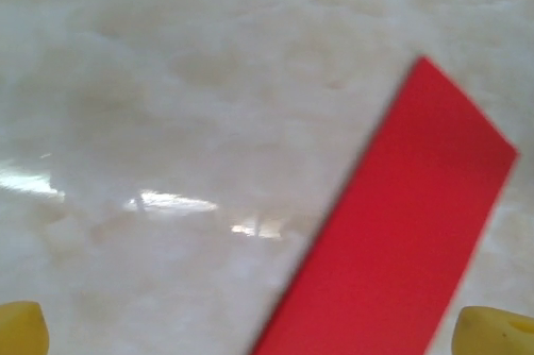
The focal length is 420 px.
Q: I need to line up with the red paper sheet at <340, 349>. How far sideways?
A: right: 0.046 meters
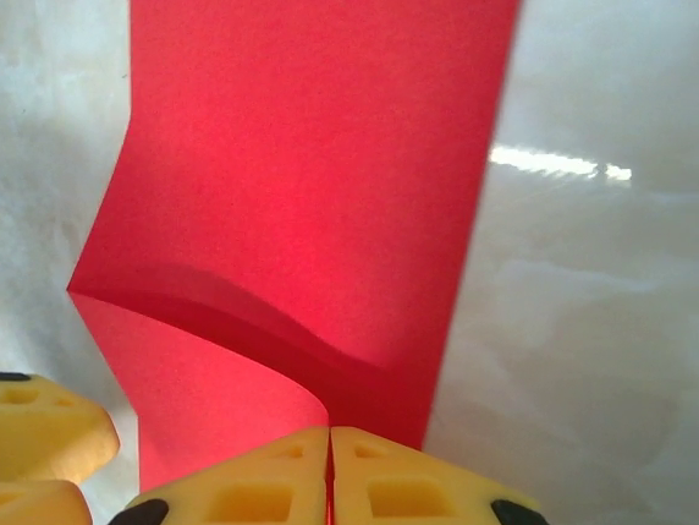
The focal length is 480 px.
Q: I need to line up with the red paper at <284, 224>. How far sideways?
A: left: 0.010 meters
